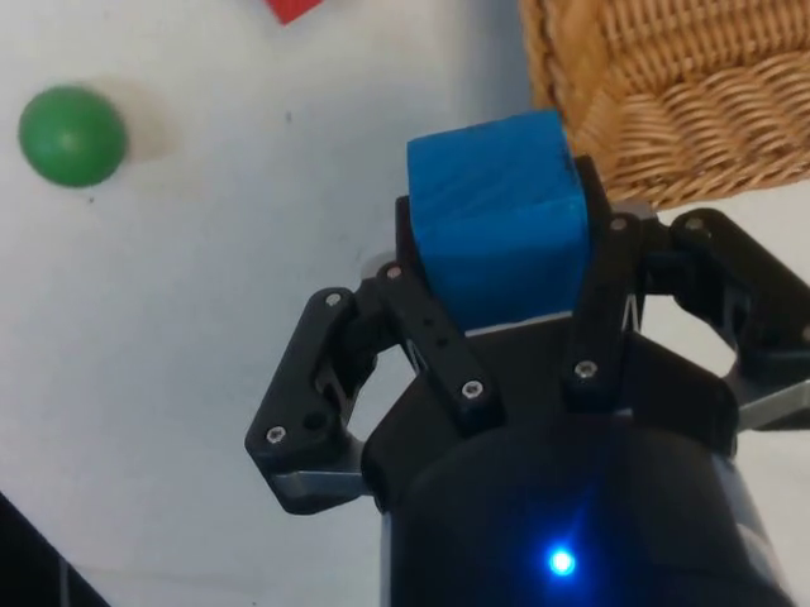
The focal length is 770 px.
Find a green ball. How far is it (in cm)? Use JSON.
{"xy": [71, 129], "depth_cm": 32.9}
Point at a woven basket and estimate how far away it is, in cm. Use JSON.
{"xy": [681, 94], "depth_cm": 33.6}
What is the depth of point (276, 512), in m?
0.58
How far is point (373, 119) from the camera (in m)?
0.36
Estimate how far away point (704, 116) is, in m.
0.33
